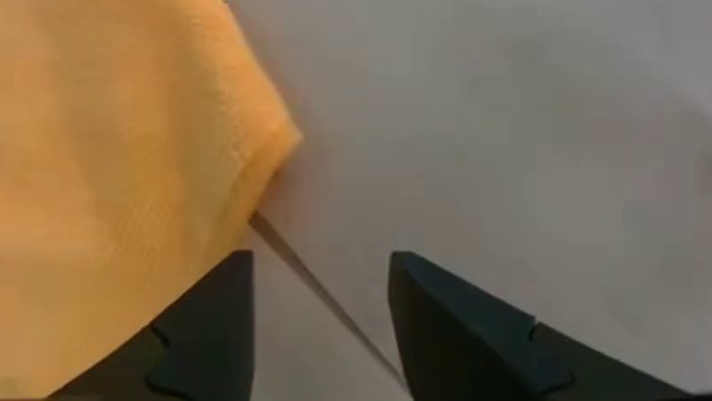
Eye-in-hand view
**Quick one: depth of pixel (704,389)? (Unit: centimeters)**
About 13.8 cm from the camera.

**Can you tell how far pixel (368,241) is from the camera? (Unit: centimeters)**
Close to 14.6 cm.

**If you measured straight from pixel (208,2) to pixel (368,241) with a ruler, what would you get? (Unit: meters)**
Around 0.074 m.

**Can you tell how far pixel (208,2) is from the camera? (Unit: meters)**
I'd estimate 0.143 m.

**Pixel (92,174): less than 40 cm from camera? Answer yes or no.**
yes

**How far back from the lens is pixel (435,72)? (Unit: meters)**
I'd estimate 0.145 m.

